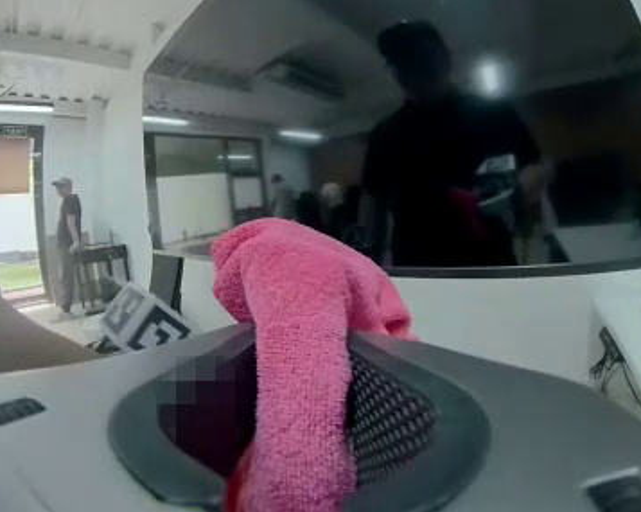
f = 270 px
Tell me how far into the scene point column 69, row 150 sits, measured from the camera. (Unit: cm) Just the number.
242.8
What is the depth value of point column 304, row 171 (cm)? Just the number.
41.8
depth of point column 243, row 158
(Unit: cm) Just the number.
50.0
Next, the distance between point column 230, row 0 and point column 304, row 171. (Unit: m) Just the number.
0.490
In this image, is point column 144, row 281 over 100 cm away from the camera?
Yep.
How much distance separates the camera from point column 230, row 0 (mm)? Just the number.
436
